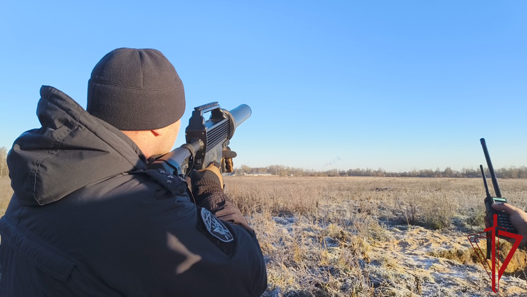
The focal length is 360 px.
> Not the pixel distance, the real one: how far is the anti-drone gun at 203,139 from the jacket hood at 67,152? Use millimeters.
~518 millimeters.
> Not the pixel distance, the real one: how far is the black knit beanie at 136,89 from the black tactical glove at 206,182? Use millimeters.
~306 millimeters.
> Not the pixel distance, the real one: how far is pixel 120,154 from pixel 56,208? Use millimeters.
~136 millimeters.
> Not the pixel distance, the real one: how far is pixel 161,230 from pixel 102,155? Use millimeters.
~169 millimeters.
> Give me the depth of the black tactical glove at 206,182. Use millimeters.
~937 millimeters.
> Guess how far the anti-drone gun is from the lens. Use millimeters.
~1108 millimeters.
